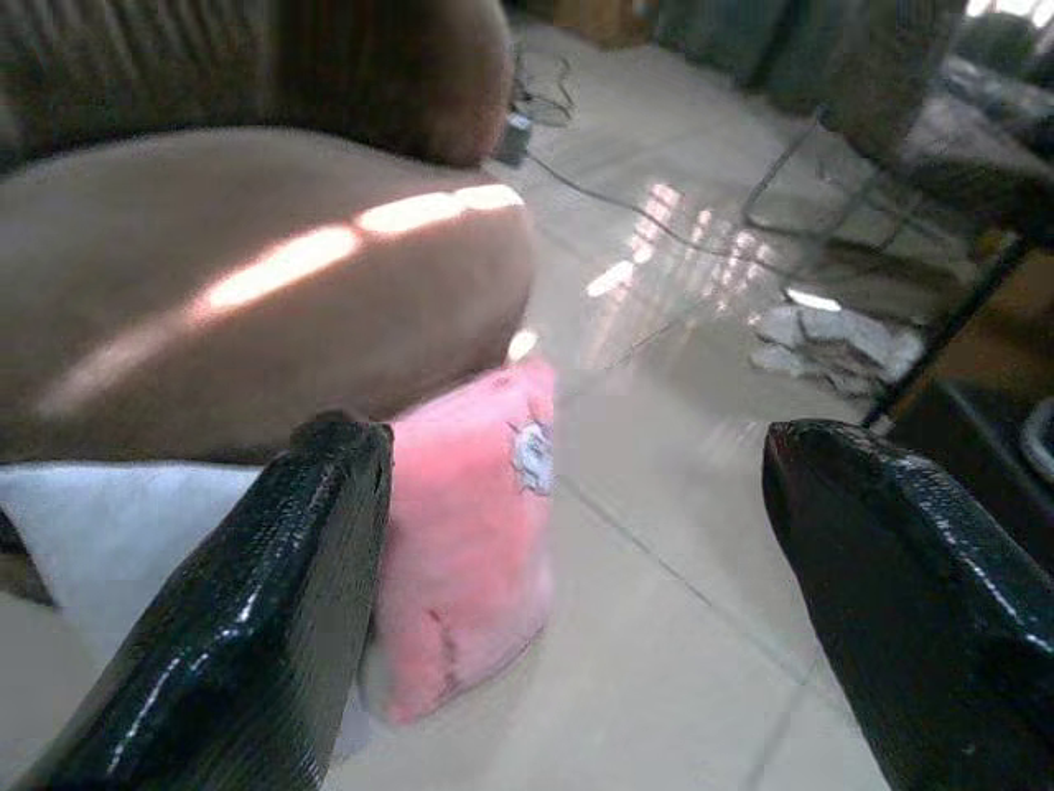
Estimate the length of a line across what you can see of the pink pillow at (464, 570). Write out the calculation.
Physical size ≈ 35.8 cm
Edges: (463, 688), (467, 384)
Size in pixels = √((467 - 463)² + (688 - 384)²) = 304 px
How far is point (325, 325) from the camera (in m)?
0.651
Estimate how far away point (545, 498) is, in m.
0.747
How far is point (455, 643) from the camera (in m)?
0.742
